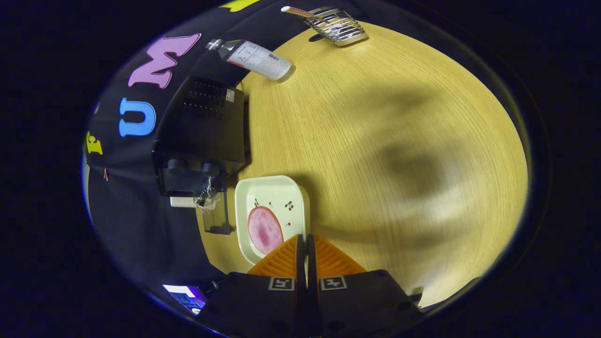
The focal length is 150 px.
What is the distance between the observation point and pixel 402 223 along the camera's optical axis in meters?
0.123

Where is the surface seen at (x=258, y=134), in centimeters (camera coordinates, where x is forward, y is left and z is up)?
(28.0, 8.9, 9.1)

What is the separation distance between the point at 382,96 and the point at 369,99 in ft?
0.058

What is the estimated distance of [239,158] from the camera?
26.3 cm

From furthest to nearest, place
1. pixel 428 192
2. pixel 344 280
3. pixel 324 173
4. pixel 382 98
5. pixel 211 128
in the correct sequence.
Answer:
pixel 211 128 > pixel 324 173 > pixel 382 98 > pixel 428 192 > pixel 344 280

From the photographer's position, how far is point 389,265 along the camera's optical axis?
0.124 m

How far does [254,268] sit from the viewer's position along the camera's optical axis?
0.082m

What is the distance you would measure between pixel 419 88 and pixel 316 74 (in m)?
0.155

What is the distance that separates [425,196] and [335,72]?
0.700 ft

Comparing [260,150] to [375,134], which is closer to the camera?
[375,134]

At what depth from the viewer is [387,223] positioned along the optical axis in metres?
0.134

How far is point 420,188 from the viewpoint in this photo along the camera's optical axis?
0.114 metres

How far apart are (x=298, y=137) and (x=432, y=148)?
0.170 metres

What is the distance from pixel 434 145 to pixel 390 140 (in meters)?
0.048

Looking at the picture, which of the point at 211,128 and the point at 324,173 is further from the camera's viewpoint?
the point at 211,128

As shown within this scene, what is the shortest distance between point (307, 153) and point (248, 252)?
0.656ft

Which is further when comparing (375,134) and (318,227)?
(318,227)

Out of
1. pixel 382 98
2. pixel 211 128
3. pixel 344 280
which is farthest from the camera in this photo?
pixel 211 128

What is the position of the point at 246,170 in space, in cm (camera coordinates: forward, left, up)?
(30.6, 12.3, 1.1)

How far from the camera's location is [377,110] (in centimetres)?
14.0

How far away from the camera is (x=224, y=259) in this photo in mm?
428

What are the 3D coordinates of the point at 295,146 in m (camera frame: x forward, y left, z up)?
(0.216, 0.014, 0.048)

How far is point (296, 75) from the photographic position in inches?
8.71
